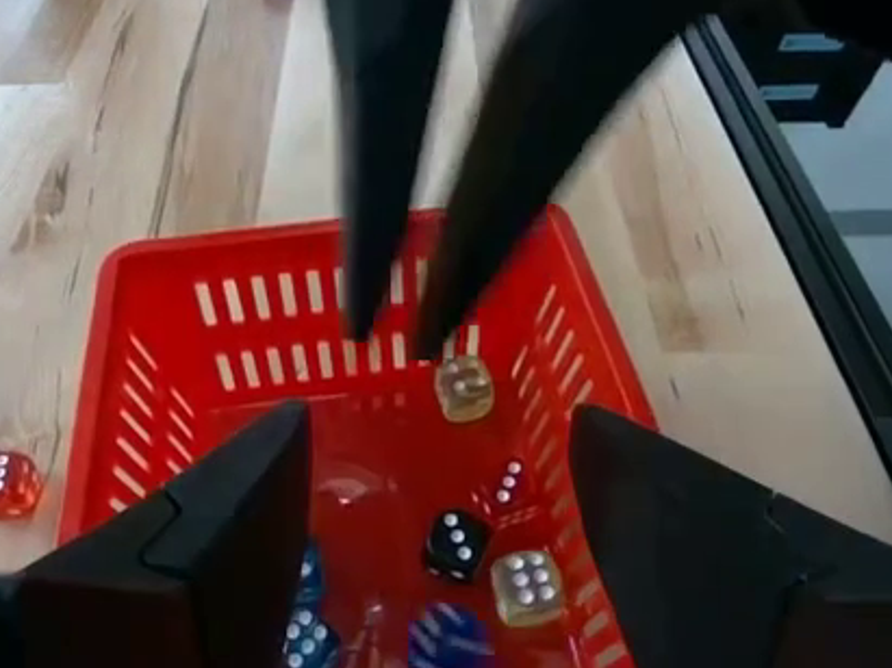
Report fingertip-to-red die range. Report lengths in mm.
The gap from the gripper tips to the red die is around 133 millimeters.
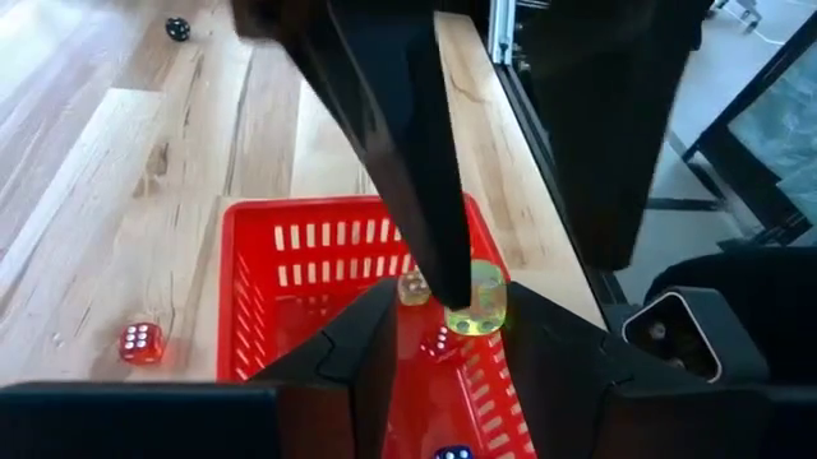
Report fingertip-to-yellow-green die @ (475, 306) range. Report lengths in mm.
The gap from the gripper tips to the yellow-green die @ (475, 306) is around 15 millimeters.
